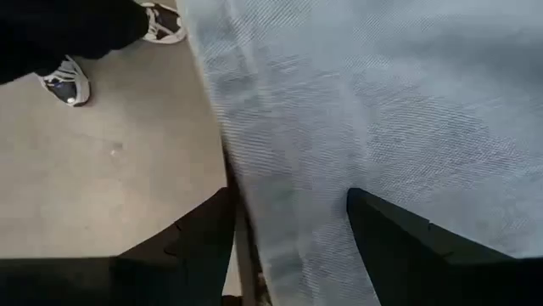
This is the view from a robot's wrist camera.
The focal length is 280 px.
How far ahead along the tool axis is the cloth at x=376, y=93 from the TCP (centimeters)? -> Estimated 1.9 centimeters.
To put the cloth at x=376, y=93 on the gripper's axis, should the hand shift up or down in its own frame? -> The gripper should go up.
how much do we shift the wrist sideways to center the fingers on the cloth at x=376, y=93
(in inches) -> I'd say 1.3 inches to the right.
